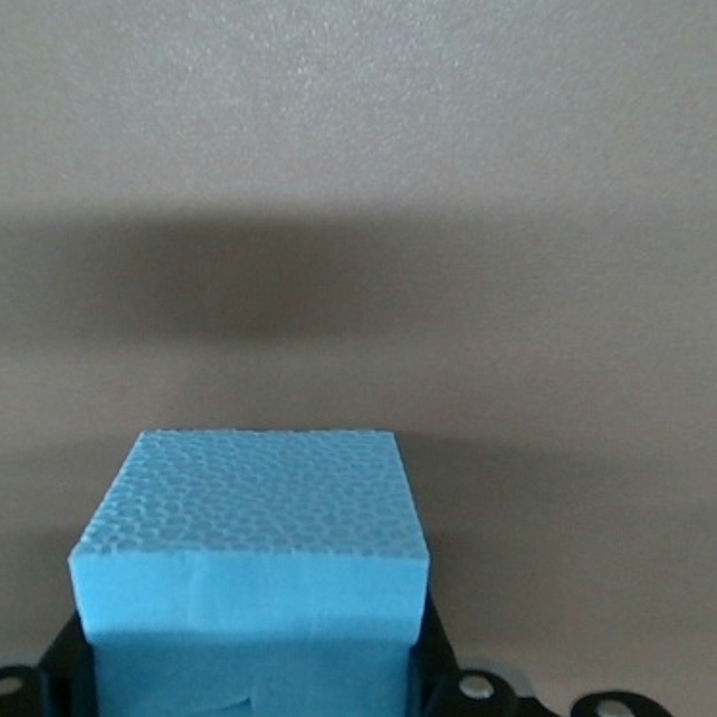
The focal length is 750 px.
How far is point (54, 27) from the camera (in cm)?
15.4
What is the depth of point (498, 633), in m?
0.19
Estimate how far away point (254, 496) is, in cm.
14.3
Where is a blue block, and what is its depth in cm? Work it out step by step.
Location: (252, 564)
Endpoints: (79, 608), (421, 608)
Size in the image = 421 - 79 = 342 px
True size ≈ 5.8 cm
Distance = focal length * true size / size in the image = 750 * 5.8 / 342 = 12.7 cm
